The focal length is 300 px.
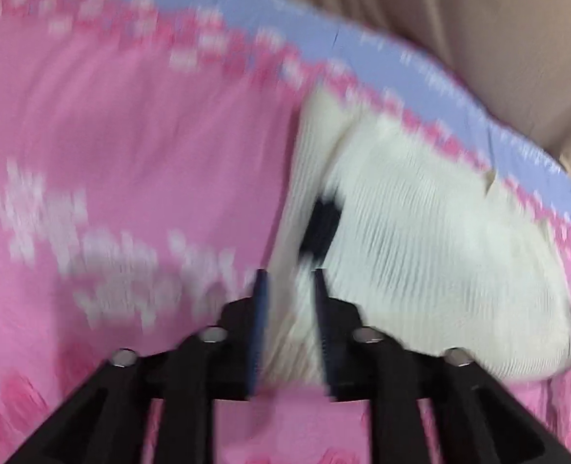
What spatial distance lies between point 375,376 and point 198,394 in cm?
4.4

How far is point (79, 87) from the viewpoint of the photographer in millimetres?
190

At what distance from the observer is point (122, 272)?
16.1cm

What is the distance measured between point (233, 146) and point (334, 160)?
0.282 feet

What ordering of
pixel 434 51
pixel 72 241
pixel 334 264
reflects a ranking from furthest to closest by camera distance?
pixel 434 51 → pixel 334 264 → pixel 72 241

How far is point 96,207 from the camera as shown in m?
0.17

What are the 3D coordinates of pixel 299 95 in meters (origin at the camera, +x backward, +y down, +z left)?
(-0.291, -0.142, -0.014)

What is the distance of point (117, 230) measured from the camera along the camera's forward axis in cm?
16.9

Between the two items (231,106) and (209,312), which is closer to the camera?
(209,312)

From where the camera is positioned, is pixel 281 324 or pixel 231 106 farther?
pixel 231 106

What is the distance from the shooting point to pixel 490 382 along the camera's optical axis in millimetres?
57

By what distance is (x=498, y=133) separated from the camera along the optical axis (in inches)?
19.77

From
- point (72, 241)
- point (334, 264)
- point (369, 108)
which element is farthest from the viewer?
point (369, 108)

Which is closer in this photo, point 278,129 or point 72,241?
point 72,241

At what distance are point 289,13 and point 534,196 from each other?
1.907 ft

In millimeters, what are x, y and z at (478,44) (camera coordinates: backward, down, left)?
(-436, -377, -402)

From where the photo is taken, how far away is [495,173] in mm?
415

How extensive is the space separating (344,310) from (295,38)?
383 mm

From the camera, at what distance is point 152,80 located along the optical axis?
8.84 inches

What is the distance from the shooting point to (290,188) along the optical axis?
228 millimetres

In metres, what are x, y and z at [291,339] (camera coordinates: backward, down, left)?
(-0.177, 0.067, -0.004)

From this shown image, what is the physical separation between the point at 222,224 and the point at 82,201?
0.10m

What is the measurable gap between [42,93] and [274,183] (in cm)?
21.9
